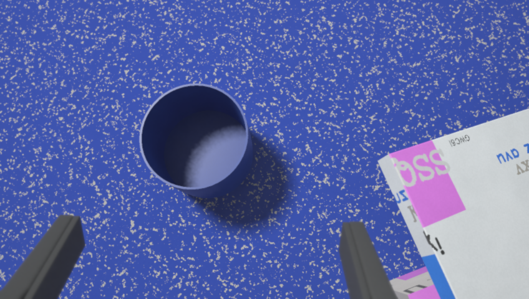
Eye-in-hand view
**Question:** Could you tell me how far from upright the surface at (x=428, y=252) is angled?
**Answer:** 22°.

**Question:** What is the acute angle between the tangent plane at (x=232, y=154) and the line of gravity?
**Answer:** 90°.

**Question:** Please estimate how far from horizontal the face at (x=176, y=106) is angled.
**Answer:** 89°.

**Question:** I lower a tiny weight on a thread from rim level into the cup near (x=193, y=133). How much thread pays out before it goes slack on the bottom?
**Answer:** 4.1 centimeters.

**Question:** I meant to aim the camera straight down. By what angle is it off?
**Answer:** 13°.

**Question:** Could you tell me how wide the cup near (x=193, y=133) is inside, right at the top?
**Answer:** 5.6 centimeters.

